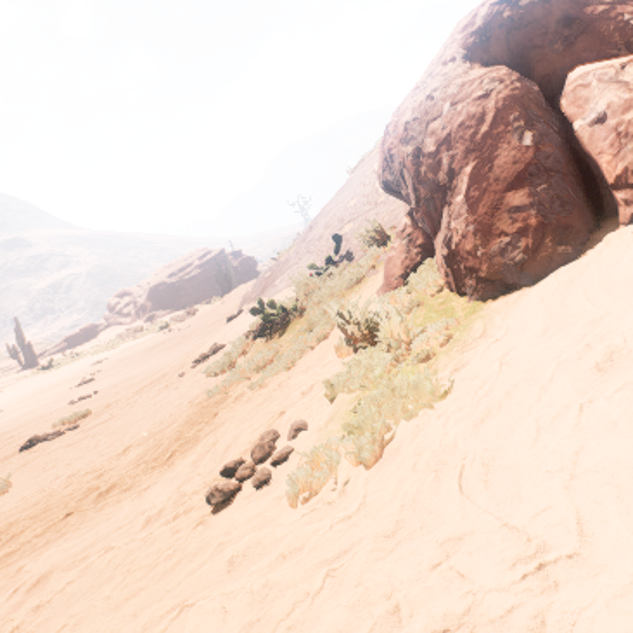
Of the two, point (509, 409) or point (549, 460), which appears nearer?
point (549, 460)

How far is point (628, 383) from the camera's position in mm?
2242

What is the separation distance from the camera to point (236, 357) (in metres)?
7.99

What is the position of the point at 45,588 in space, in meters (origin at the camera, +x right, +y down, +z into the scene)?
(-1.58, 1.60, 3.94)

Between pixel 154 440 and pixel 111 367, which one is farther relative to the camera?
pixel 111 367

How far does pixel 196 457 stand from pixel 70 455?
3.28 m

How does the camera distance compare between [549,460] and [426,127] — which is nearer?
[549,460]

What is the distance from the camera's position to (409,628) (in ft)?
6.30

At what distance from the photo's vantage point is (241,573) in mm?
2899

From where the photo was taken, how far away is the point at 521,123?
153 inches

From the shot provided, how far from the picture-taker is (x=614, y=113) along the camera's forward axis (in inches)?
139

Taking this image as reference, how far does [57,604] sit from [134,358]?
49.8ft

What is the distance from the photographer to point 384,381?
11.8 ft

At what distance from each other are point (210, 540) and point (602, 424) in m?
2.22

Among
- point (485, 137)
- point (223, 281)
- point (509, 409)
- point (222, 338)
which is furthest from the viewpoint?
point (223, 281)

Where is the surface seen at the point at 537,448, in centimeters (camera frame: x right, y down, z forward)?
(94, 55, 232)

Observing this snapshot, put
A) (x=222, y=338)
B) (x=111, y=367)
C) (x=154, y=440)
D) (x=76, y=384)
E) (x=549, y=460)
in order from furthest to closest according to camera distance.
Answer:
(x=111, y=367)
(x=76, y=384)
(x=222, y=338)
(x=154, y=440)
(x=549, y=460)

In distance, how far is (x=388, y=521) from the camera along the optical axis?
253 centimetres

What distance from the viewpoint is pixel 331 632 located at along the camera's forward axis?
2.13 metres

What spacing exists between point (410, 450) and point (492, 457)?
1.83ft

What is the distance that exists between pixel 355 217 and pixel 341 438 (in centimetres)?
729

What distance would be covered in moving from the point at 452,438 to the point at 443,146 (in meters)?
2.55

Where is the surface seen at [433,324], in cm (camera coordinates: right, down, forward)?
(90, 4, 413)
